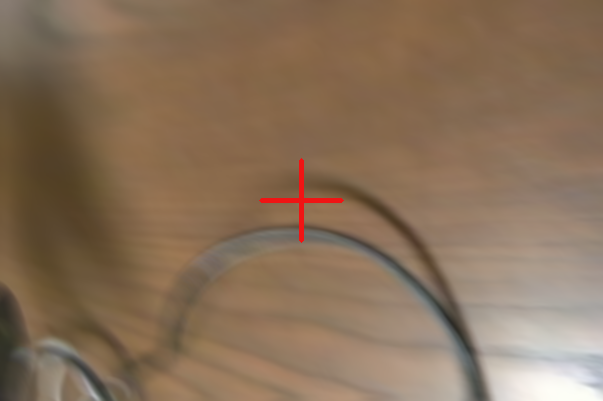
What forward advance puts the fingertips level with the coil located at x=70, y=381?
0.239 meters
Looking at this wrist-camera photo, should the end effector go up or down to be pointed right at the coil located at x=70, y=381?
down
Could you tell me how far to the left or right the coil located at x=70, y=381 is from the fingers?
left: 0.170 meters
